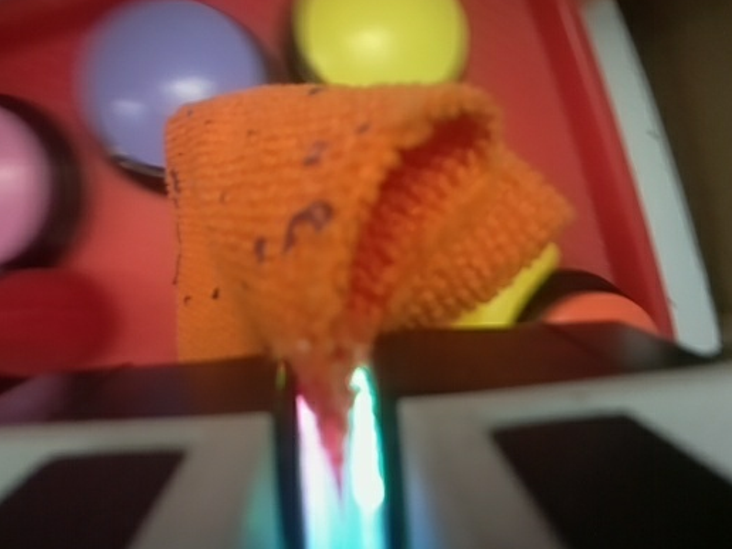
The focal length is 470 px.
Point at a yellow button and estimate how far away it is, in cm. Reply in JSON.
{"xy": [379, 14], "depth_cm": 19.1}
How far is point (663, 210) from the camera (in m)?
0.254
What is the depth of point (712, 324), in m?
0.257
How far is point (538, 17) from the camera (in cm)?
23.8
